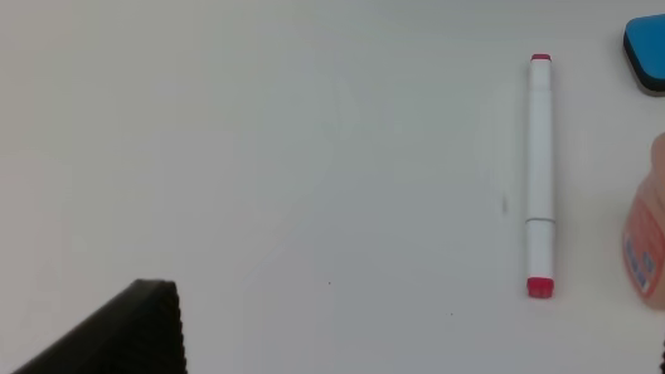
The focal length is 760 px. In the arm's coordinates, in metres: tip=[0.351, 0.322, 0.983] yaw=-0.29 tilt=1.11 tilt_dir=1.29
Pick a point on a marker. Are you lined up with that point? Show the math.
Marker: pixel (539, 174)
Going straight down, the gripper lands: below the picture
Gap right in the picture ~ 0.068 m
Gap up in the picture ~ 0.182 m
Picture right, in the arm's axes = (cos(yaw), sin(yaw)) = (cos(-0.29), sin(-0.29)) = (0.958, -0.286)
Picture up, in the arm's axes = (-sin(yaw), cos(yaw)) = (0.286, 0.958)
Move = gap right * picture right + gap up * picture up = 0.068 * (0.958, -0.286) + 0.182 * (0.286, 0.958) = (0.117, 0.155) m
New position = tip + move = (0.351, 0.322) + (0.117, 0.155) = (0.468, 0.477) m
Length of the move = sqrt(0.117**2 + 0.155**2) = 0.194 m
Lined up (within 0.02 m)? 0.194 >= 0.02, so no
